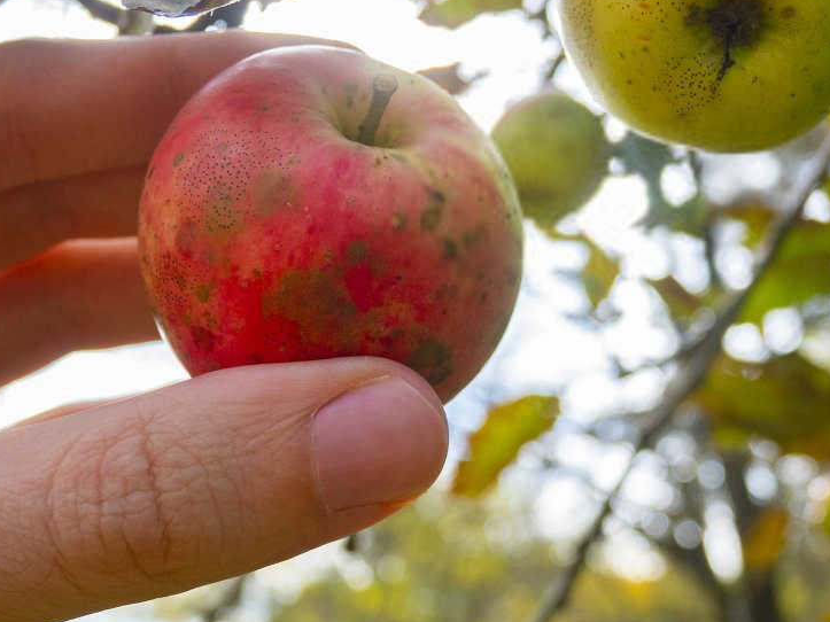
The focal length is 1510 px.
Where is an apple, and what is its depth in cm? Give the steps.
Position in the image: (328, 220)
Edge pixels: (145, 184), (520, 257)
Size in the image = √((520 - 145)² + (257 - 184)²) = 382 px
Physical size ≈ 6.1 cm
Depth = focal length × physical size / size in the image = 1510 × 6.1 / 382 = 24.1 cm
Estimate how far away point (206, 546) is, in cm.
22.4
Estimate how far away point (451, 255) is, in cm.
24.2
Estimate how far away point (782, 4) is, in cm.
22.3
